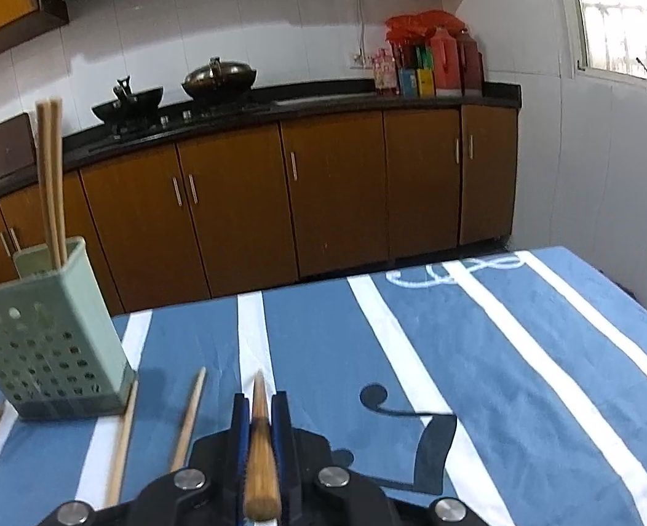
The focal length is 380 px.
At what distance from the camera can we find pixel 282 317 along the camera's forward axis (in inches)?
15.35

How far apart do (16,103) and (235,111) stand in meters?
1.216

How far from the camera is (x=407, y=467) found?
223 millimetres

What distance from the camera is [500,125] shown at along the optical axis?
157.4 centimetres

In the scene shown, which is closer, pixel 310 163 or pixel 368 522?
pixel 368 522

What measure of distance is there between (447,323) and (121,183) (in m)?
1.250

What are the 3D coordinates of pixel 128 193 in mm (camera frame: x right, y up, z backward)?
(-698, 274, -1240)

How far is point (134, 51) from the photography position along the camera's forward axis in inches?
57.84

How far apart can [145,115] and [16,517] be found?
5.016 ft

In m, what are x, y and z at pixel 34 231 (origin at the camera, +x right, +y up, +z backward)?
(-1.097, 0.163, -1.145)

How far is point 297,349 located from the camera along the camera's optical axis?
34.2cm

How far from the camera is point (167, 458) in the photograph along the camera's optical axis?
23.1cm

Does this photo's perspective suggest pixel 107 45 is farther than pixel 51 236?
Yes

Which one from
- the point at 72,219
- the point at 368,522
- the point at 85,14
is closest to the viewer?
the point at 368,522

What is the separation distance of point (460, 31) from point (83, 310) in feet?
6.774

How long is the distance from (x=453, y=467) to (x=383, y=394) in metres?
0.087

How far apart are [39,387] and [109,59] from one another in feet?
5.962

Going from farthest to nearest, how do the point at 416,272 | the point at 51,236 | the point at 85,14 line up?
the point at 85,14
the point at 416,272
the point at 51,236

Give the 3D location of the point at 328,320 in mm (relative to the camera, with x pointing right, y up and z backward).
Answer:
(6, -58, -382)

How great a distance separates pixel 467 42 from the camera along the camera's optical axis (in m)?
1.577

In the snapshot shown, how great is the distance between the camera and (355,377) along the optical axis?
1.008 ft

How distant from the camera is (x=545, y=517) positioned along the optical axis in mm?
173

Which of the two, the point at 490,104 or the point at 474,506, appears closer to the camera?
the point at 474,506
